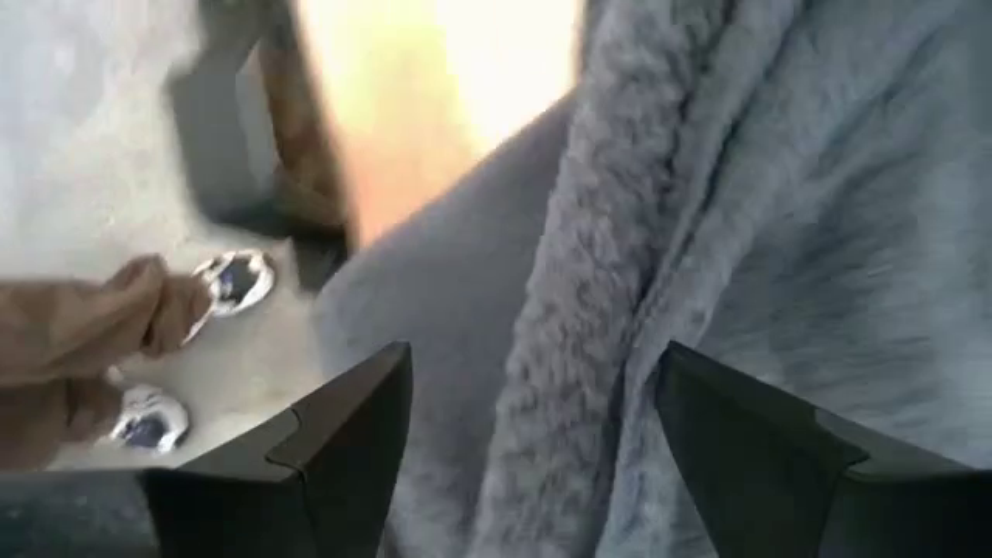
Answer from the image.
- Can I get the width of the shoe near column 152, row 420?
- approximately 124 millimeters
